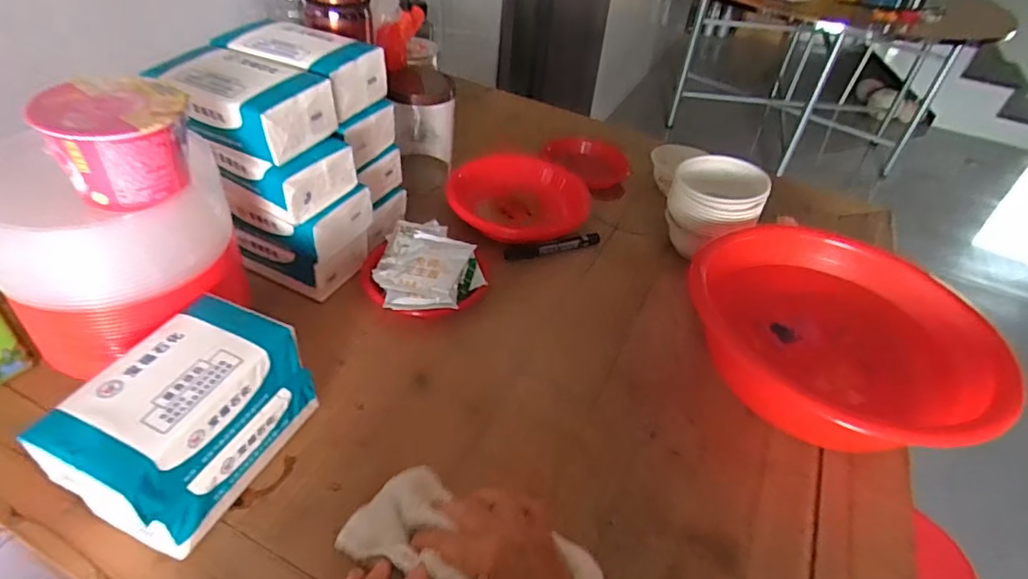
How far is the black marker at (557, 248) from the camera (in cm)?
73.7
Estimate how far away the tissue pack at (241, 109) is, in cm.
55.3
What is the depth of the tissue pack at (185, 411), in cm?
44.5
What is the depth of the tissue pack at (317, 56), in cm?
61.4
